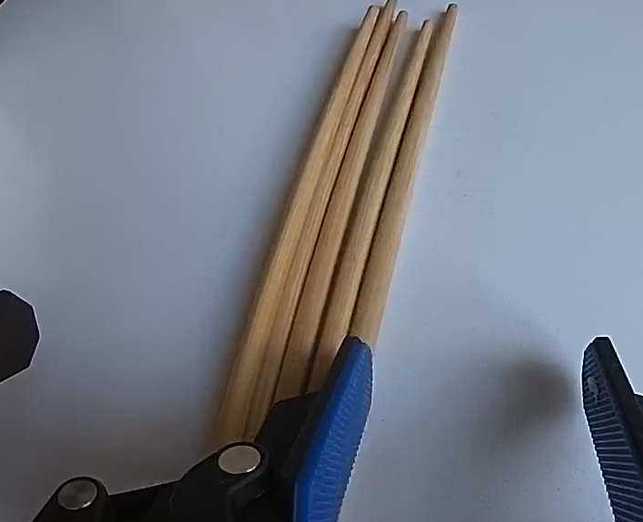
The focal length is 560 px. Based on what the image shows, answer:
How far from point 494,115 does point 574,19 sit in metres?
0.07

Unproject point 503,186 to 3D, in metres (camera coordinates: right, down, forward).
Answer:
(0.053, -0.022, 0.158)

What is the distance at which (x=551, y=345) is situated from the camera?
0.13 m

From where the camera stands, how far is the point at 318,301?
14.9 cm

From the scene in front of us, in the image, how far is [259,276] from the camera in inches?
6.45

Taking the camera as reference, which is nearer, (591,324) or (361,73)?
(591,324)

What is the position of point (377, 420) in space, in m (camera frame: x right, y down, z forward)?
(0.012, 0.038, 0.131)

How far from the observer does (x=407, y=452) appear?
125 mm

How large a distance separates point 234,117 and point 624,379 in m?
0.17

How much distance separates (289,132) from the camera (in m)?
0.20

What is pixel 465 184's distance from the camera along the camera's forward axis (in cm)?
16.2

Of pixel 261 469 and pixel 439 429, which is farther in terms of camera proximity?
pixel 439 429

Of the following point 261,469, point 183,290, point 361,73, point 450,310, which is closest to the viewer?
point 261,469

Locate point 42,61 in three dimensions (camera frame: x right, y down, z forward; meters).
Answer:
(-0.179, -0.114, 0.297)

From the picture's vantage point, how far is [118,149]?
0.719 feet

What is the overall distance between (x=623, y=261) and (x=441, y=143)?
0.227 ft

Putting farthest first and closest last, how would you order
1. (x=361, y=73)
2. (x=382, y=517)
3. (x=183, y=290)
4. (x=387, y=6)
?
1. (x=387, y=6)
2. (x=361, y=73)
3. (x=183, y=290)
4. (x=382, y=517)

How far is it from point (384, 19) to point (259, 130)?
0.230 feet

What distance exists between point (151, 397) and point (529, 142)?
138mm

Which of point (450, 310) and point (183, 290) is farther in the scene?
point (183, 290)

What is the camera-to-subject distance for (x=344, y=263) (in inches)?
5.98

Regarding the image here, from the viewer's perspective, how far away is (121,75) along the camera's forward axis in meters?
0.25

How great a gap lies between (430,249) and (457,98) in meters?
0.06
